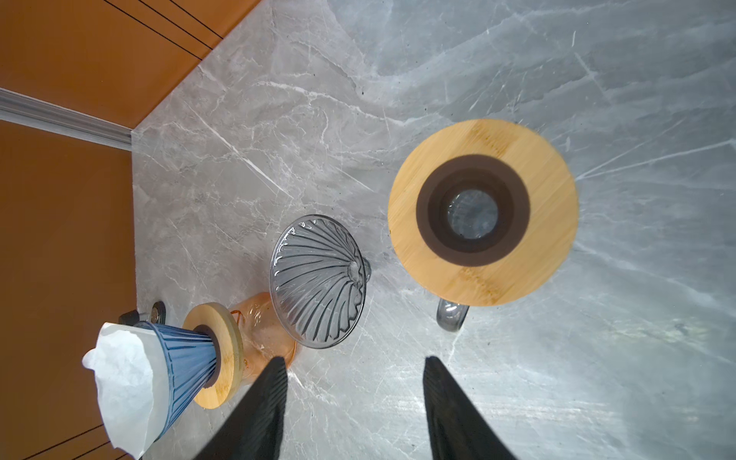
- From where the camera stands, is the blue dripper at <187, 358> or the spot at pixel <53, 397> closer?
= blue dripper at <187, 358>
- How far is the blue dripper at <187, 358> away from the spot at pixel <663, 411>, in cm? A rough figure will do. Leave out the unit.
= 37
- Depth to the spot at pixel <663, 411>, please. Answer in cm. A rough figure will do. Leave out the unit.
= 18
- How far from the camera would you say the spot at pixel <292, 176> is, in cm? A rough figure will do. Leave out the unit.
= 37
